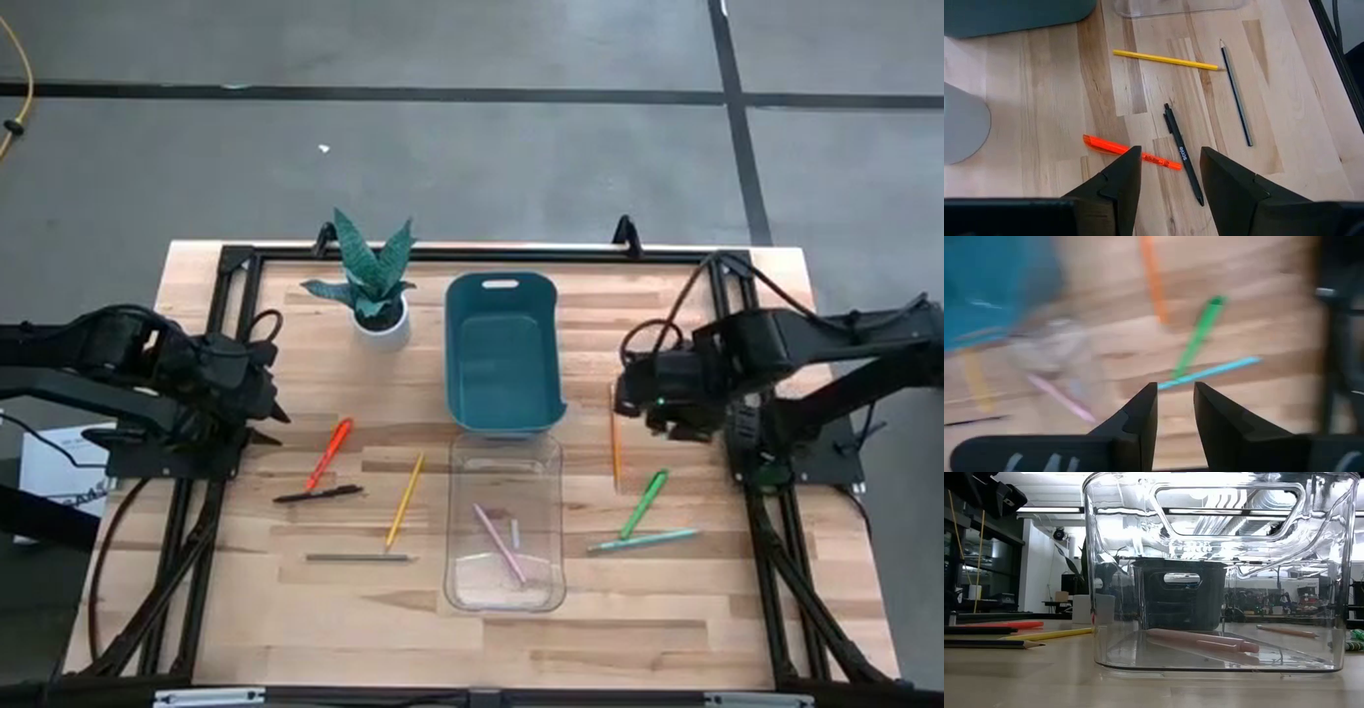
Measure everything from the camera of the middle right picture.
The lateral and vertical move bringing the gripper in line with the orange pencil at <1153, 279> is 1 inch left and 2 inches up.
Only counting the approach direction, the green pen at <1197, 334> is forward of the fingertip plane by 8 inches.
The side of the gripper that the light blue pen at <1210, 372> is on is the right.
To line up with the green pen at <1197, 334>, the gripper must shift right.
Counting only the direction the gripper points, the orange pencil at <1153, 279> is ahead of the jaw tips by 8 inches.
